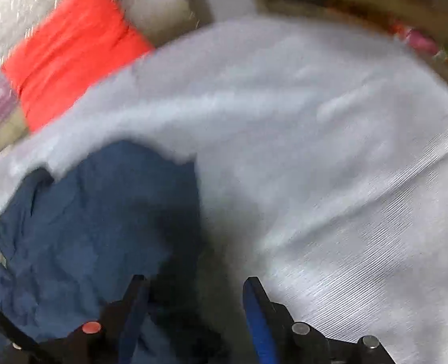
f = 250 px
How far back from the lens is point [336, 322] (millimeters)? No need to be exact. 117
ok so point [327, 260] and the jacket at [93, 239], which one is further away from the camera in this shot jacket at [93, 239]
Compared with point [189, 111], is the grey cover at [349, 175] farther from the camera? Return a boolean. false
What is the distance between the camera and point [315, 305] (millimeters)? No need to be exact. 129
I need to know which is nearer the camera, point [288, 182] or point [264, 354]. point [264, 354]
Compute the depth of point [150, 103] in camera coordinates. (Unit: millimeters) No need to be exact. 301
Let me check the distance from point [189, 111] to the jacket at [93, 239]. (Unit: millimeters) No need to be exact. 173
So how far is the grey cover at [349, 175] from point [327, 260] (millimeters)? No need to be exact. 69
